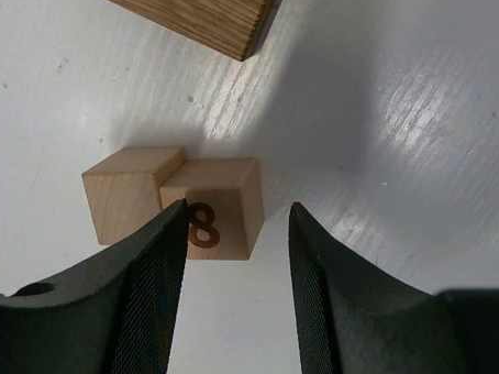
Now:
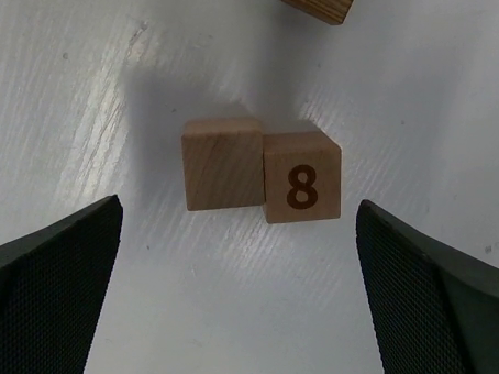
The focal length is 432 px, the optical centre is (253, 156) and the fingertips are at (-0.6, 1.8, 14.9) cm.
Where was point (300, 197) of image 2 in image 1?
[201, 235]
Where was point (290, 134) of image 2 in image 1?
[215, 160]
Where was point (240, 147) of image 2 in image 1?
[135, 186]
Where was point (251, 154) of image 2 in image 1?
[146, 192]
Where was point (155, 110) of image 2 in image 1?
[85, 139]
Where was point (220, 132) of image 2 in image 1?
[118, 171]
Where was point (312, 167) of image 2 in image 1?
[209, 206]
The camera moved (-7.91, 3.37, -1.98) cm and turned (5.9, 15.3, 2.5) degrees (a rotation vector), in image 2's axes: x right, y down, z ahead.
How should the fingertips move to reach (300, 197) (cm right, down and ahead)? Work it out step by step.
Match in image 1: (201, 235)
Lens distortion: small
With the camera's turn undone = (201, 235) rotated by (-5.9, -15.3, -2.5) degrees = (79, 295)
Shift in x = 79 − 300 = -221 px
Pixels from centre = 79 − 253 = -174 px
Depth = (focal length × move right − pixels from centre × move ahead) ÷ shift = (432 × (-7.91) − (-174) × (-1.98)) ÷ (-221) = (-3417.12 − 344.52) ÷ (-221) = -3761.64 ÷ (-221) = 17.0 cm
Right of the camera = (x − centre x) × depth ÷ focal length = (300 − 253) × 17.0 ÷ 432 = 1.8 cm
Down from the camera = (y − centre y) × depth ÷ focal length = (197 − 156) × 17.0 ÷ 432 = 1.6 cm
From the fingertips = (right, down, depth) − fingertips = (1.8, 1.6, 17.0) − (-0.6, 1.8, 14.9) = (2.4, -0.2, 2.1) cm
Is that point where the fingertips would close? maybe
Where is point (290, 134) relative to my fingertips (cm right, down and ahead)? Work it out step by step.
Match in image 1: (215, 160)
Lens distortion: small
With the camera's turn undone = (215, 160) rotated by (-5.9, -15.3, -2.5) degrees = (93, 211)
Shift in x = 93 − 290 = -197 px
Pixels from centre = 93 − 253 = -160 px
Depth = (focal length × move right − pixels from centre × move ahead) ÷ shift = (432 × (-7.91) − (-160) × (-1.98)) ÷ (-197) = (-3417.12 − 316.8) ÷ (-197) = -3733.92 ÷ (-197) = 19.0 cm
Right of the camera = (x − centre x) × depth ÷ focal length = (290 − 253) × 19.0 ÷ 432 = 1.6 cm
Down from the camera = (y − centre y) × depth ÷ focal length = (134 − 156) × 19.0 ÷ 432 = -1.0 cm
From the fingertips = (right, down, depth) − fingertips = (1.6, -1.0, 19.0) − (-0.6, 1.8, 14.9) = (2.2, -2.8, 4.1) cm
Is that point where the fingertips would close? no
